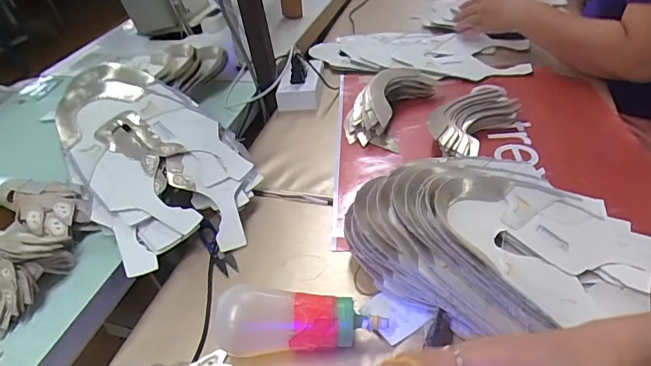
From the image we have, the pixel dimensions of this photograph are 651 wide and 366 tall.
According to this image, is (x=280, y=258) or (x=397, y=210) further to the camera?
(x=280, y=258)

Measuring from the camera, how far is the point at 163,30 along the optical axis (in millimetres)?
1036

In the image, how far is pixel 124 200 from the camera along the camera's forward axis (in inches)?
20.90

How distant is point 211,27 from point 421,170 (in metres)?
0.709

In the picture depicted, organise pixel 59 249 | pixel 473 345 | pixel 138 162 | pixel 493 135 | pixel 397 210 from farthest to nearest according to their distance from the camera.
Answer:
pixel 493 135
pixel 138 162
pixel 59 249
pixel 397 210
pixel 473 345

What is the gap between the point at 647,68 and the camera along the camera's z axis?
65.1cm

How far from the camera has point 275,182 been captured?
626 millimetres

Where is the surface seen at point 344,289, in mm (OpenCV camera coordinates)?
(21, 115, 484)

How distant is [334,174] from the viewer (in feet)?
2.033

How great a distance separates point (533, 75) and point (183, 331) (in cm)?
65.1

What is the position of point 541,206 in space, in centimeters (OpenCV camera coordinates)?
(22.7, 2.4, 46.8)

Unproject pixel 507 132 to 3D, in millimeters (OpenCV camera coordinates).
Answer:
(263, -73, 643)

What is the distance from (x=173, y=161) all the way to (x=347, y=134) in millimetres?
259

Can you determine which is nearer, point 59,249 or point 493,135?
point 59,249

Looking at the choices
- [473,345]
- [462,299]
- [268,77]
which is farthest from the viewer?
[268,77]

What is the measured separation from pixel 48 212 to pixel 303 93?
0.407m

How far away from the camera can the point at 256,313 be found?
1.353 ft

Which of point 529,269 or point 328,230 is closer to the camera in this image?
point 529,269

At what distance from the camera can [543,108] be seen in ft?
2.161

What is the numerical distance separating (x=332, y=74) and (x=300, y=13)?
227 mm

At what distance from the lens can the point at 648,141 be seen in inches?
30.17

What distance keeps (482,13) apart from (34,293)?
0.824 metres

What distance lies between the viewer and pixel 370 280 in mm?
469
